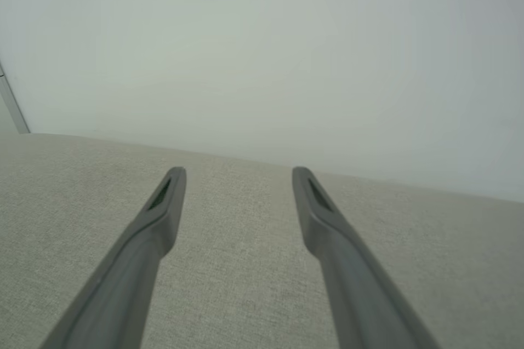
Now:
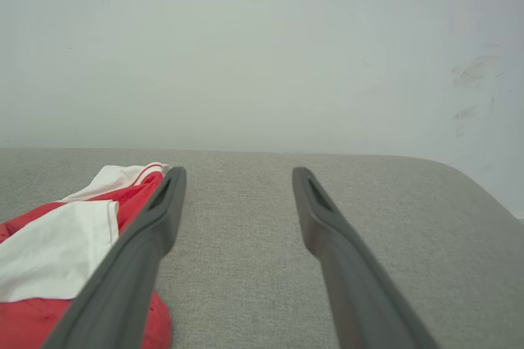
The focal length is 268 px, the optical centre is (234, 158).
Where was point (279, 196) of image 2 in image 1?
[393, 238]
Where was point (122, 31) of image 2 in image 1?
[219, 34]
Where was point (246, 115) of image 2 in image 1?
[336, 132]
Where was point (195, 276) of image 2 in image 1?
[305, 328]
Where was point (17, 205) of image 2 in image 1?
[109, 203]
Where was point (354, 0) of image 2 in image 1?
[493, 12]
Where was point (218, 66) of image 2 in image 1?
[314, 76]
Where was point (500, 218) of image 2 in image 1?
out of view
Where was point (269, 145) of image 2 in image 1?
[358, 167]
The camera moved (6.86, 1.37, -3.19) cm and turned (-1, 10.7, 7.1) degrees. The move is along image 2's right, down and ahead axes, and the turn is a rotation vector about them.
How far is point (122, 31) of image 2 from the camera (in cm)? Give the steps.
Same point in image 1: (219, 34)
Lens distortion: small
Without the rotation = (219, 34) rotated by (1, -10.7, -7.1) degrees = (151, 30)
Disparity in x = 151 - 122 = 29 px
Pixels from centre = 151 - 234 = -83 px
Depth = (focal length · move right - pixels from centre · move ahead) / disparity = (268 · 6.86 - (-83) · (-3.19)) / 29 = (1838.48 - 264.77) / 29 = 1573.71 / 29 = 54.3 cm
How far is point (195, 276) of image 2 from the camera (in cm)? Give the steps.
Same point in image 1: (305, 328)
Lens distortion: small
Without the rotation = (305, 328) rotated by (1, -10.7, -7.1) degrees = (272, 309)
Disparity in x = 272 - 195 = 77 px
Pixels from centre = 272 - 234 = 38 px
Depth = (focal length · move right - pixels from centre · move ahead) / disparity = (268 · 6.86 - 38 · (-3.19)) / 77 = (1838.48 - (-121.22)) / 77 = 1959.7 / 77 = 25.5 cm
